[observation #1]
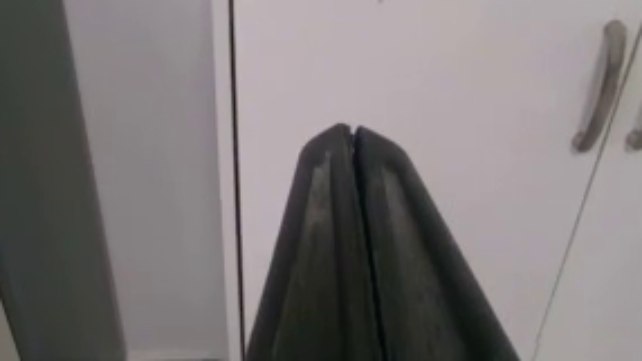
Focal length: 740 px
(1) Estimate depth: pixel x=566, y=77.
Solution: approx. 46 centimeters
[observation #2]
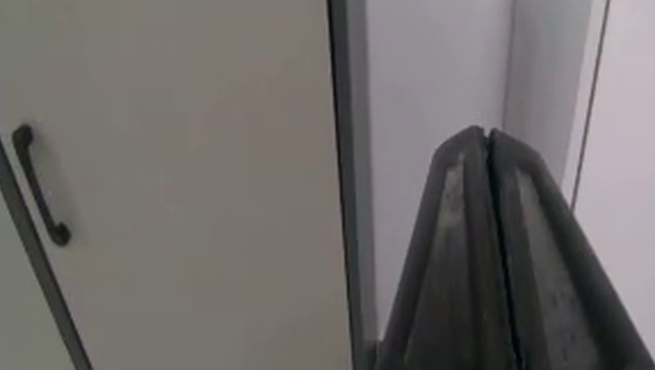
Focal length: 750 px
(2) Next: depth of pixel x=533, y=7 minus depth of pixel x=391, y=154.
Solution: approx. -23 centimeters
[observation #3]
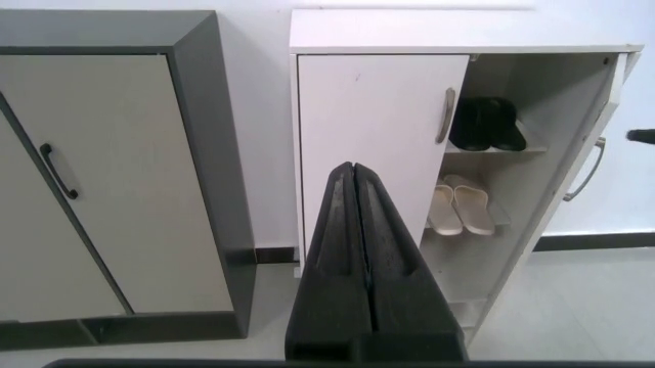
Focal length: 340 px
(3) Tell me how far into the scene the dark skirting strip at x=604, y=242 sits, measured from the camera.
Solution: approx. 117 centimeters
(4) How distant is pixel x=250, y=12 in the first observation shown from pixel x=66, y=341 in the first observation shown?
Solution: approx. 41 centimeters
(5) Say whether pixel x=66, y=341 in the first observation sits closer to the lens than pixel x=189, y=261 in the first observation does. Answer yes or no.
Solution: yes
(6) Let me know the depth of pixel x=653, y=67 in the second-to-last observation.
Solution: approx. 48 centimeters
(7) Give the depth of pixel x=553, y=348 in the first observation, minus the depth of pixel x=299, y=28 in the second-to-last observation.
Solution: 15 centimeters
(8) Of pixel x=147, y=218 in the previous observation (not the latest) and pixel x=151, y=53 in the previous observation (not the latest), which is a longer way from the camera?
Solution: pixel x=147, y=218 in the previous observation (not the latest)
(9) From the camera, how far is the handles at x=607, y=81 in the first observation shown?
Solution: approx. 46 centimeters
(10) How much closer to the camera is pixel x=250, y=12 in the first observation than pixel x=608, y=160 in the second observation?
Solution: 12 centimeters
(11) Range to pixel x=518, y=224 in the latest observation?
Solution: approx. 73 centimeters
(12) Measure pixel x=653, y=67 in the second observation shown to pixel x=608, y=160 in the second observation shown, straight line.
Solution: approx. 8 centimeters
